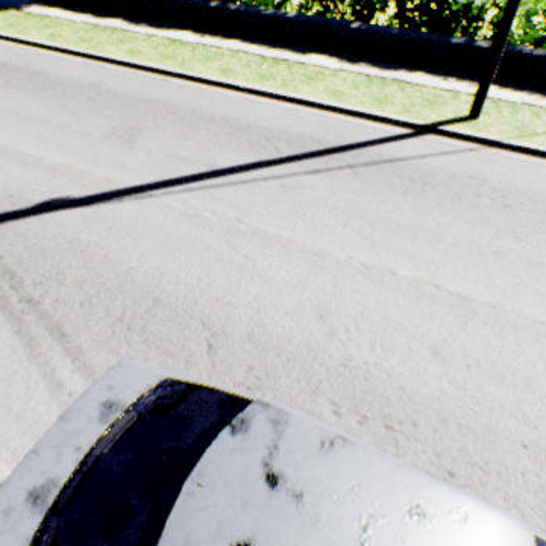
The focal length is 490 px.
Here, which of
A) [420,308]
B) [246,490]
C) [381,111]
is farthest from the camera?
[381,111]

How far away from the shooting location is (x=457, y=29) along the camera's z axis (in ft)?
38.7

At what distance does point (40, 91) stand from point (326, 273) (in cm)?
775

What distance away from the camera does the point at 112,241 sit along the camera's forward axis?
639 centimetres

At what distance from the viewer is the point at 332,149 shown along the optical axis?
874cm

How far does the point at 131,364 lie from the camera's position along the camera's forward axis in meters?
3.71

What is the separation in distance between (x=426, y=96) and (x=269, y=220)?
5.79 meters

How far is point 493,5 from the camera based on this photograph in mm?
11671

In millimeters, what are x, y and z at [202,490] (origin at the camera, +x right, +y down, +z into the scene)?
(-384, 1111, 2654)

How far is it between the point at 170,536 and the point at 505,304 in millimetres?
5025

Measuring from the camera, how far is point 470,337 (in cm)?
577

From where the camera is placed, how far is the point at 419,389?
5.21 m

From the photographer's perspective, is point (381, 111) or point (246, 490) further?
point (381, 111)

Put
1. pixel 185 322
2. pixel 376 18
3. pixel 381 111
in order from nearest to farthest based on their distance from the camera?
1. pixel 185 322
2. pixel 381 111
3. pixel 376 18

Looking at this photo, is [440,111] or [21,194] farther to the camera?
[440,111]

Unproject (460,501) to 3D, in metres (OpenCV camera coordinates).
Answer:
(0.94, 1.15, 2.80)

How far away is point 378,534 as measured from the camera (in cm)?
258

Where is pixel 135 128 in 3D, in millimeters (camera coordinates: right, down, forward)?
(-2645, -2787, 8801)

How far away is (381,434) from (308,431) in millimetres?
2075

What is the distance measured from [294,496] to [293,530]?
0.16 metres

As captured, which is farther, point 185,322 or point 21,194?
point 21,194

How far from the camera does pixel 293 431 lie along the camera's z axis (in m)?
2.96

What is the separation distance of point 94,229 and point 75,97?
15.5 ft
